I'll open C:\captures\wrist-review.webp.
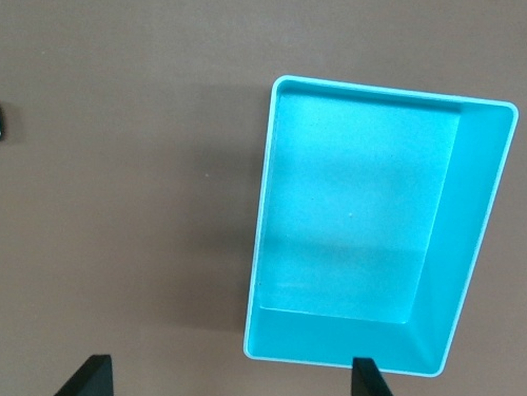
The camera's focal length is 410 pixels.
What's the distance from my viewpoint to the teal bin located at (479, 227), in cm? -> around 42.9 cm
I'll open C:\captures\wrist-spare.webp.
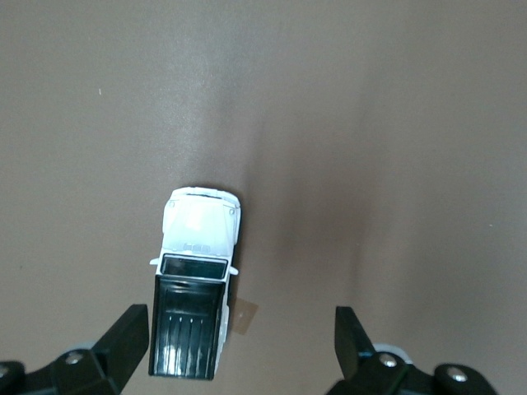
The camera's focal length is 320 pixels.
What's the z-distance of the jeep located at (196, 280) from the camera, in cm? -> around 19.9 cm
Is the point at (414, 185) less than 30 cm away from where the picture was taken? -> yes
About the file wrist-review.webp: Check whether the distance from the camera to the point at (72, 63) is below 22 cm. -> no
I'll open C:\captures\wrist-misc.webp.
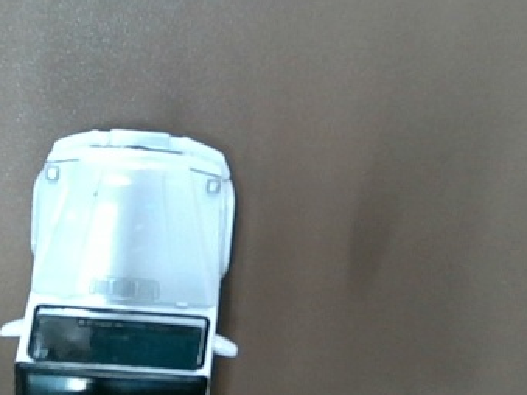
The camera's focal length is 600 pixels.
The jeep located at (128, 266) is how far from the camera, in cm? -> around 14.3 cm
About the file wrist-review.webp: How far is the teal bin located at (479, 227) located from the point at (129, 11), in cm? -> around 45.6 cm
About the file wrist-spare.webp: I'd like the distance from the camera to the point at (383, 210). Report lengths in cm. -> around 24.6 cm
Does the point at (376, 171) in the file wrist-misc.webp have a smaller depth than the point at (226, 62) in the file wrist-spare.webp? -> yes
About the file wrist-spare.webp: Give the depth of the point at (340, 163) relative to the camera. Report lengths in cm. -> around 23.7 cm
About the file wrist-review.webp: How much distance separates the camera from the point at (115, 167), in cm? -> around 52.0 cm
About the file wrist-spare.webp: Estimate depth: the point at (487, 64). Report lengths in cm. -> around 22.9 cm
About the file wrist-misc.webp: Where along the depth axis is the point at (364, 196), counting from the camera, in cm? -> around 18.2 cm
